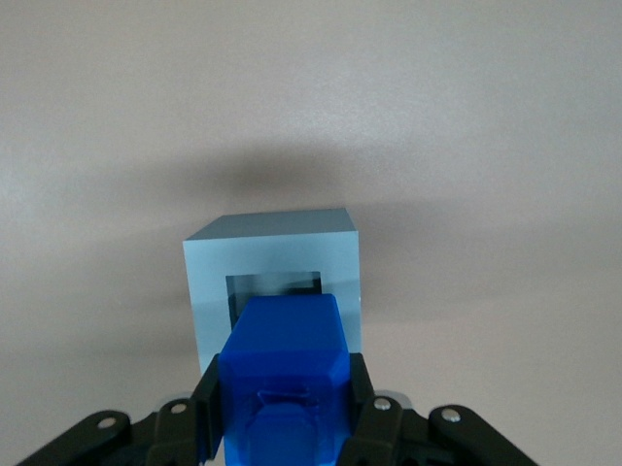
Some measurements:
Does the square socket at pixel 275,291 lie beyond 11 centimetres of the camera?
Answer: yes
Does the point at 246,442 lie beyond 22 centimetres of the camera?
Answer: no
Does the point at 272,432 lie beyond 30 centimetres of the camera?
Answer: no
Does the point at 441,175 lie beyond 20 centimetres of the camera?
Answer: yes
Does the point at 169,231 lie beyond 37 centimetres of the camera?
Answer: no
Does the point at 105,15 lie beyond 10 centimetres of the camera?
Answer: yes
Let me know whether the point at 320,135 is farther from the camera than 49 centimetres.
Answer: no
